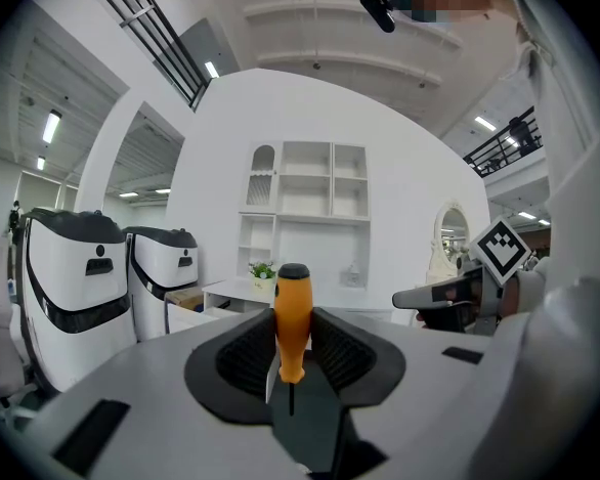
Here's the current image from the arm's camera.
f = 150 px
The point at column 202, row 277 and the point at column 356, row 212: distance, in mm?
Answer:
1583mm
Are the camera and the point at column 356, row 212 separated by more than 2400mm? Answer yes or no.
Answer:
no
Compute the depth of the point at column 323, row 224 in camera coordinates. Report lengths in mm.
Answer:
1301mm
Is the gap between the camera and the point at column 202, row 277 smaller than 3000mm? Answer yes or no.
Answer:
yes
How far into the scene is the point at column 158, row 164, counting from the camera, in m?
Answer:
2.367m
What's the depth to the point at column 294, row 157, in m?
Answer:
1.340m
